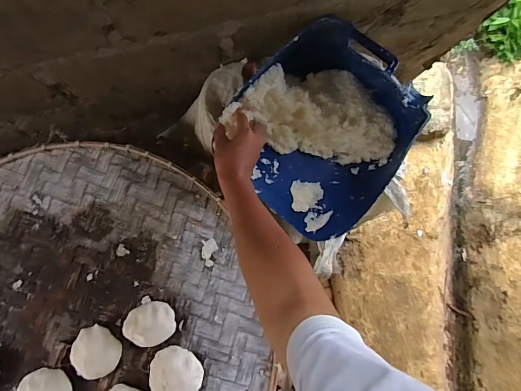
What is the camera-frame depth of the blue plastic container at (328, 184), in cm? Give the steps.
Edge pixels: (385, 49), (266, 207)
Real size across the line of sight ≈ 37.0 cm
Size in pixels = √((385 − 266)² + (207 − 49)²) = 198 px
Focal length ≈ 360 px
Distance from the camera = focal length × real size / size in pixels = 360 × 37.0 / 198 = 67.3 cm
